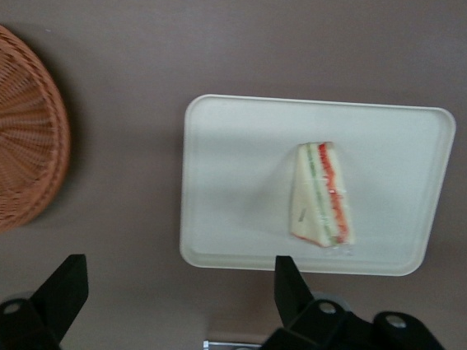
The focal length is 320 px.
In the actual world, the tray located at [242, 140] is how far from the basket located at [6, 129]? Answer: 332 mm.
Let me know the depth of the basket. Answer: 443 mm.
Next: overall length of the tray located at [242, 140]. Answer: 383 mm.
